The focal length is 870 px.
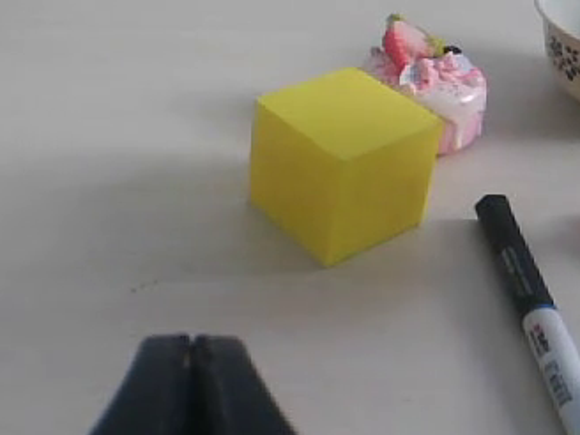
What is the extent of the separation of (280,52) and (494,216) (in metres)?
0.21

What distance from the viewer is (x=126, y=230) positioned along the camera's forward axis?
1.335 feet

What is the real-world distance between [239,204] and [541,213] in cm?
14.7

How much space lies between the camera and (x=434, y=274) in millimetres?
397

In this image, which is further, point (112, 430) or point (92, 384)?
point (92, 384)

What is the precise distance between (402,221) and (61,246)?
0.16 metres

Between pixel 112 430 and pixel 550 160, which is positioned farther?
pixel 550 160

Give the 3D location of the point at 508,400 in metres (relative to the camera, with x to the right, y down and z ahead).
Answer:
(0.081, 0.068, 0.343)

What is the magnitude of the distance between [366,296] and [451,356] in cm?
4.4

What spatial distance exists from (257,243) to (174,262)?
0.04 meters

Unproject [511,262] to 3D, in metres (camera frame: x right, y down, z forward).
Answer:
(0.095, 0.019, 0.392)

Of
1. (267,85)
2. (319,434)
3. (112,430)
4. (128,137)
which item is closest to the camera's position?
(112,430)

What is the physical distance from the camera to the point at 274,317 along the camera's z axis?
368mm

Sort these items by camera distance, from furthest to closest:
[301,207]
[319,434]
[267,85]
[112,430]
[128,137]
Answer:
[267,85] > [128,137] > [301,207] > [319,434] > [112,430]

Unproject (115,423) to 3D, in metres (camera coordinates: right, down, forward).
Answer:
(-0.018, 0.021, 0.090)

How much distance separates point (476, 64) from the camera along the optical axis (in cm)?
57.0

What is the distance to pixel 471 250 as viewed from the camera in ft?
1.36

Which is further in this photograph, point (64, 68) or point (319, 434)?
point (64, 68)

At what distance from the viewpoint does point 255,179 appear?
41.8 centimetres

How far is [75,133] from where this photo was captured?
0.47 metres

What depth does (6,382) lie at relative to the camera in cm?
33.2

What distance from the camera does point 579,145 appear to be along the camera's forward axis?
494mm

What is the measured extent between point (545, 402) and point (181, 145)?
0.22 metres
